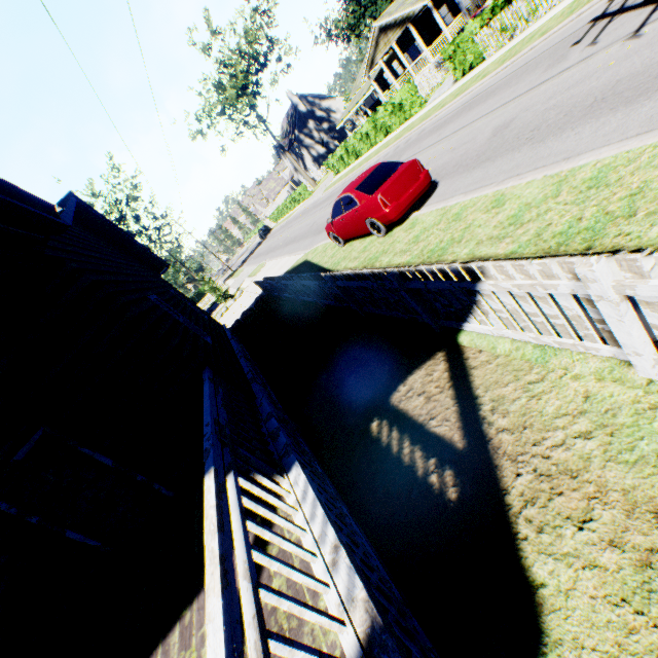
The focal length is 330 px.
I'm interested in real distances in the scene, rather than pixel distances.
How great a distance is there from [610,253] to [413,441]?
3029 mm

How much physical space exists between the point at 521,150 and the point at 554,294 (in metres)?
6.11

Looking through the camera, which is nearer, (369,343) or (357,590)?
(357,590)

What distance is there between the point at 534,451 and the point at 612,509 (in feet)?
2.18

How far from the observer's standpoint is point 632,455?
2422 mm

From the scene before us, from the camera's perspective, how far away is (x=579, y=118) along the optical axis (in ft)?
20.4

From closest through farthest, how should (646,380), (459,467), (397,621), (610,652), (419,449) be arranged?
1. (610,652)
2. (646,380)
3. (397,621)
4. (459,467)
5. (419,449)

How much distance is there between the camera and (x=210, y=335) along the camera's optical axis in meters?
8.47

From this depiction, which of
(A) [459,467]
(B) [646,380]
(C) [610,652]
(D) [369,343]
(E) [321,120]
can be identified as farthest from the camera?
(E) [321,120]

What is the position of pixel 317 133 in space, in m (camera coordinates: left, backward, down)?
(1.98, -55.12, -32.82)

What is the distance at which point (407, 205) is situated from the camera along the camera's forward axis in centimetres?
879

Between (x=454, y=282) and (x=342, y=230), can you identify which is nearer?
(x=454, y=282)

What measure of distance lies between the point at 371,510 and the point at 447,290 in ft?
8.85

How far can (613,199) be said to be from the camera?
161 inches

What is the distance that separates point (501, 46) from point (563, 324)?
63.2 feet

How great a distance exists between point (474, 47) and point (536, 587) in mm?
21869

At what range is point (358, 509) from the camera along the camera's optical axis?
393 centimetres

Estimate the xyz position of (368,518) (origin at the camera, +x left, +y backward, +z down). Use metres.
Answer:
(-0.45, -3.73, 2.15)

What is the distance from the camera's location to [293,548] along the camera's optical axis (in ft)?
7.66

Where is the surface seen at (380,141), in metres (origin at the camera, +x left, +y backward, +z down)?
(-4.29, -27.17, -15.50)

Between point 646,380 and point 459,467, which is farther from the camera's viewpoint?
point 459,467

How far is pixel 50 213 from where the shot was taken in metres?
3.22

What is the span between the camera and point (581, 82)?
7137mm
